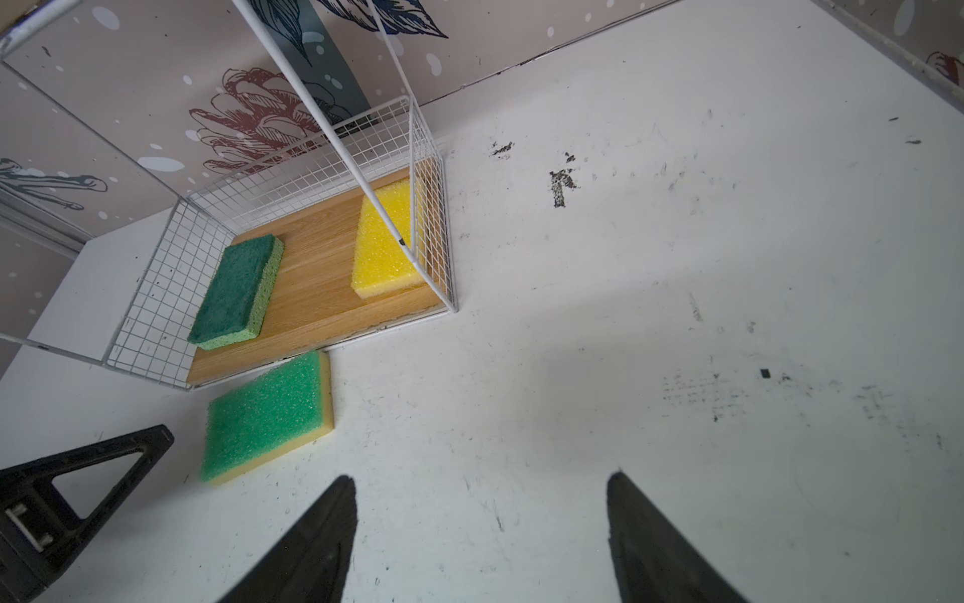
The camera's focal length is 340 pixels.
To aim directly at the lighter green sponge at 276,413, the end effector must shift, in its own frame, down.
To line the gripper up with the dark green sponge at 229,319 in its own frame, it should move 10 in left and 3 in down.
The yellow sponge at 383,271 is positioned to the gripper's left.
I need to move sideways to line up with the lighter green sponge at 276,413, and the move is 7 in left.
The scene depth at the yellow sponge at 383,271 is 12 in.
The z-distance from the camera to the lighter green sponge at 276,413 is 11 in.
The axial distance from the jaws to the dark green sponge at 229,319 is 9 in.
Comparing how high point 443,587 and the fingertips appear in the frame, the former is lower.
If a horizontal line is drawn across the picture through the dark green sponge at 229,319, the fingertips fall below it.
